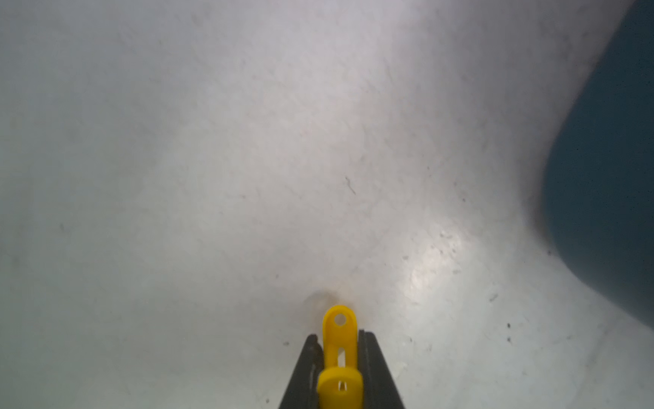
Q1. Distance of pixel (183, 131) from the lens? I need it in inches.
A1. ~3.3 inches

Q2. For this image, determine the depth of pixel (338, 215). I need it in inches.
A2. ~3.6 inches

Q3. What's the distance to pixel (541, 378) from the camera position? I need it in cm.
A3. ~10.7 centimetres

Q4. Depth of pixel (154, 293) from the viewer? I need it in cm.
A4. ~9.8 centimetres

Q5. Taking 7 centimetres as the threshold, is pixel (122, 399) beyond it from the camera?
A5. yes

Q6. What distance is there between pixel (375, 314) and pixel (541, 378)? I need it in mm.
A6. ~78 millimetres

